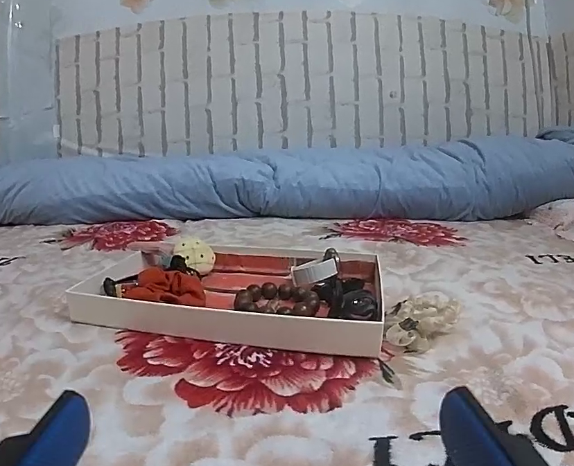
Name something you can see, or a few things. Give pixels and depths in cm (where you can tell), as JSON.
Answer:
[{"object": "cream ball", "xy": [191, 251]}, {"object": "white band", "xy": [313, 269]}, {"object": "shallow white tray", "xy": [220, 320], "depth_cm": 38.1}, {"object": "red scrunchie", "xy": [175, 288], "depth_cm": 45.1}]

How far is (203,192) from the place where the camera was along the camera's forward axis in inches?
38.70

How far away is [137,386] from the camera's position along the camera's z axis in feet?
1.019

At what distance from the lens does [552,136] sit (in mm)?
1138

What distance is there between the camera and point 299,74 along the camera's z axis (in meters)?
1.346

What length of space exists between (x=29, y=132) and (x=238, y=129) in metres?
0.782

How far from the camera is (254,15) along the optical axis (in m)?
1.302

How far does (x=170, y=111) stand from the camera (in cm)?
136.8

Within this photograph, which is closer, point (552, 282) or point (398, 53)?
point (552, 282)

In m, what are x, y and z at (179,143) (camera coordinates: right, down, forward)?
(-0.360, -0.305, 1.391)

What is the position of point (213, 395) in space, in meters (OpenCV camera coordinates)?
(-0.055, 0.123, 0.304)

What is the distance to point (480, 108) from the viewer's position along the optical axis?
53.76 inches

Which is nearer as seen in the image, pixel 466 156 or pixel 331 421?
pixel 331 421

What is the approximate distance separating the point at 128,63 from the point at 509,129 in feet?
4.487

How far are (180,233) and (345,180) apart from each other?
0.399m

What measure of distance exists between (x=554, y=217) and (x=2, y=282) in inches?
44.44

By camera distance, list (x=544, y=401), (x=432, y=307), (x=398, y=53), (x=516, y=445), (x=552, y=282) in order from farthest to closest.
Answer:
(x=398, y=53), (x=552, y=282), (x=432, y=307), (x=544, y=401), (x=516, y=445)

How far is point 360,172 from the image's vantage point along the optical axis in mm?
1009
